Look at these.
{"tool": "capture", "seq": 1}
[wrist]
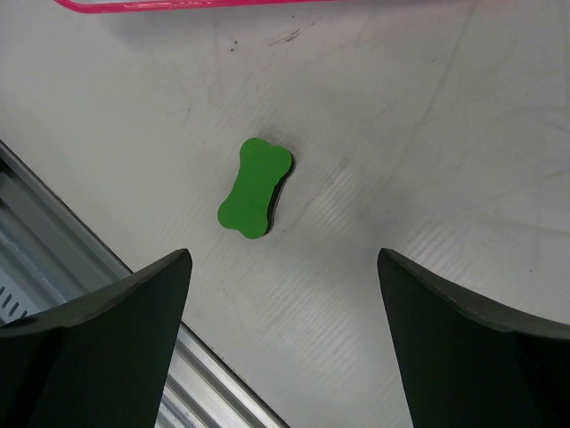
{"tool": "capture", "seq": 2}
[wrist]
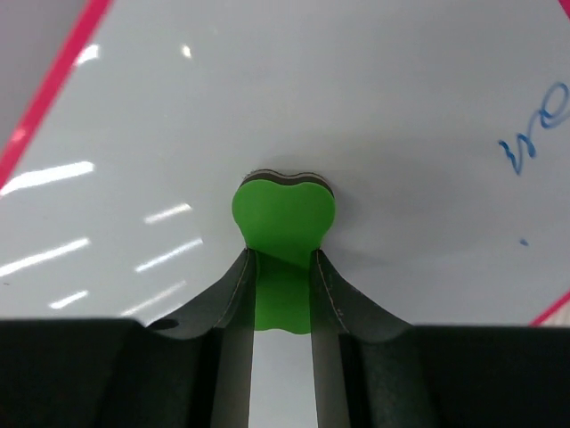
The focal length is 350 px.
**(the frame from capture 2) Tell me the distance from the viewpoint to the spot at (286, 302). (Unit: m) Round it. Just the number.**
0.16

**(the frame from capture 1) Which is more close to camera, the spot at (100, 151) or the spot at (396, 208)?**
spot at (396, 208)

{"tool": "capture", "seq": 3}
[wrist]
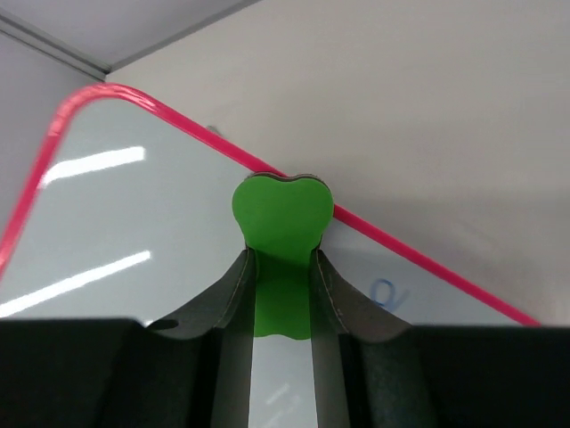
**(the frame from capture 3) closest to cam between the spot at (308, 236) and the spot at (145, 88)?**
spot at (308, 236)

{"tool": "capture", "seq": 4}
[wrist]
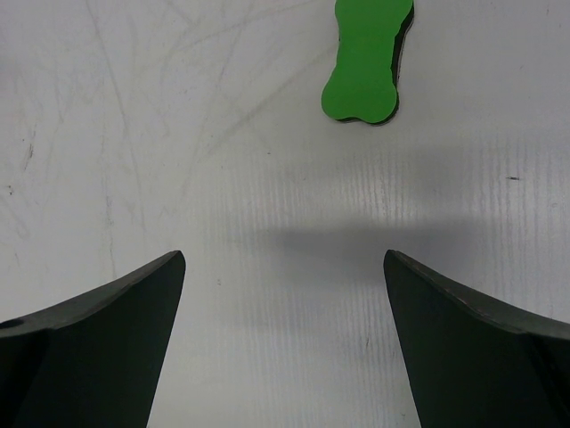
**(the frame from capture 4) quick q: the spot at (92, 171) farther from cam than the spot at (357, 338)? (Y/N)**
Y

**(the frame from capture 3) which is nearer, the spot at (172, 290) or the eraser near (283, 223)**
eraser near (283, 223)

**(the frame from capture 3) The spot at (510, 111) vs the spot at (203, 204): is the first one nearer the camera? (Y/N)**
N

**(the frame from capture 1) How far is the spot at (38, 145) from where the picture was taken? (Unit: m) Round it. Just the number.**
0.32

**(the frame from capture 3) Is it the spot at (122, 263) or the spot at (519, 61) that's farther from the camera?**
spot at (519, 61)

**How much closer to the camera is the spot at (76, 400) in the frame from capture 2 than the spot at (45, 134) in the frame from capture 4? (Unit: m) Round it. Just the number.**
0.28

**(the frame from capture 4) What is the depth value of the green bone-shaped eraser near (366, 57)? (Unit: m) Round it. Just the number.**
0.18

